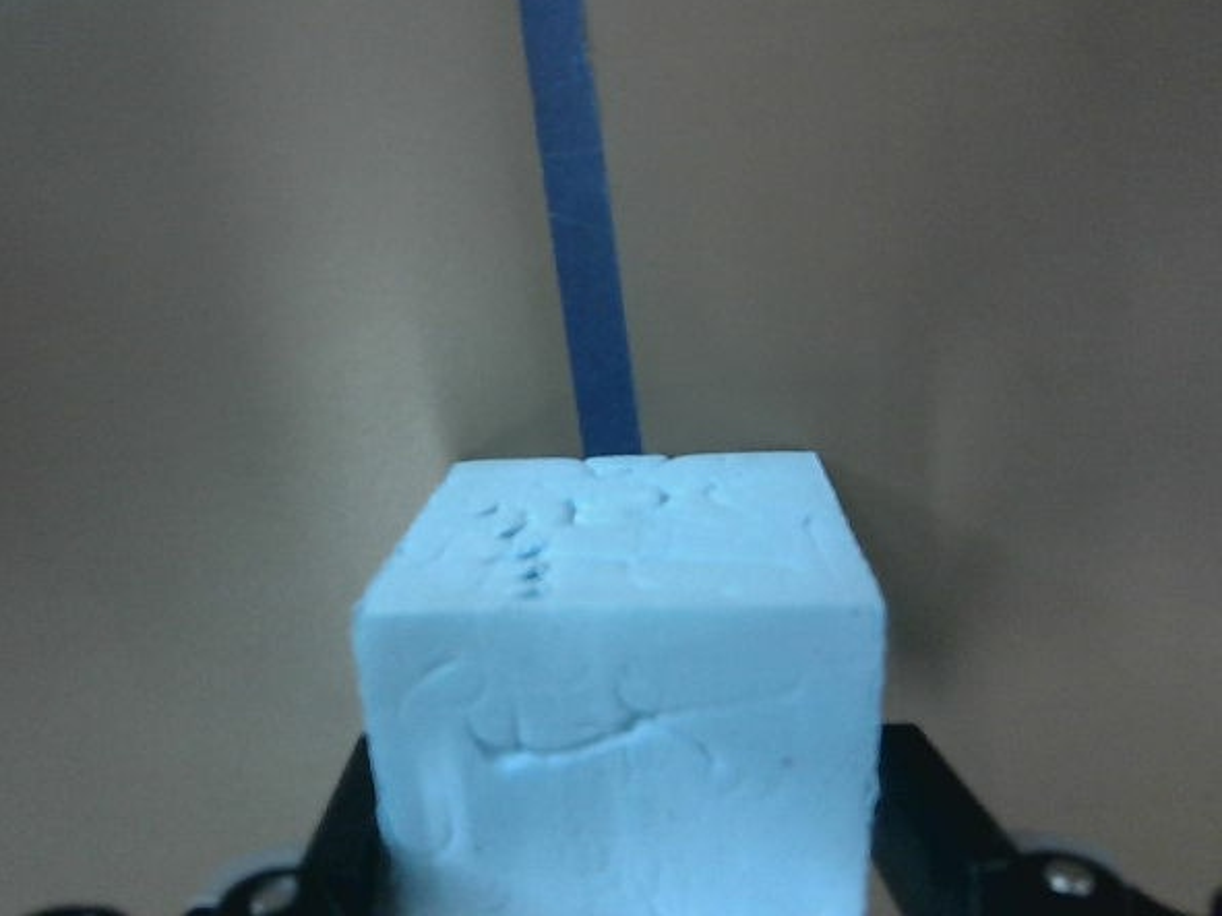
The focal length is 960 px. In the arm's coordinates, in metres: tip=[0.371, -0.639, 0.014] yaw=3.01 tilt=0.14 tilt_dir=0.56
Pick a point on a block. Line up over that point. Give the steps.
Block: pixel (617, 652)
Where the gripper would land: (638, 720)
Gap right in the image ≈ 0.000 m
Gap up in the image ≈ 0.041 m
Image right, in the arm's axes = (cos(yaw), sin(yaw)) = (cos(3.01), sin(3.01)) = (-0.991, 0.131)
Image up, in the arm's axes = (-sin(yaw), cos(yaw)) = (-0.131, -0.991)
Move = gap right × image right + gap up × image up = 0.000 × (-0.991, 0.131) + 0.041 × (-0.131, -0.991) = (-0.005, -0.041) m
Goal = tip + move = (0.371, -0.639) + (-0.005, -0.041) = (0.366, -0.680) m
Length of the move = √((-0.005)² + (-0.041)²) = 0.041 m
Lined up before the move (within 0.02 m)? 0.041 ≥ 0.02, so no
